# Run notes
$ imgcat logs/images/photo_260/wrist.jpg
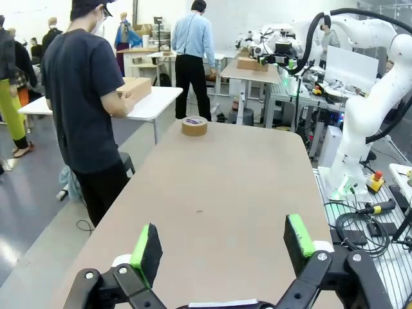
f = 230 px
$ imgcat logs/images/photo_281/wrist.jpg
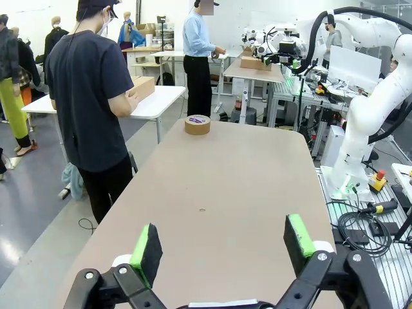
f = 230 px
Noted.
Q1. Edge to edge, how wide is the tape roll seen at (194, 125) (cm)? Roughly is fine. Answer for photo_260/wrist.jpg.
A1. 11

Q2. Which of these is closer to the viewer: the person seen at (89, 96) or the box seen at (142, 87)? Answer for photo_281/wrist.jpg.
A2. person

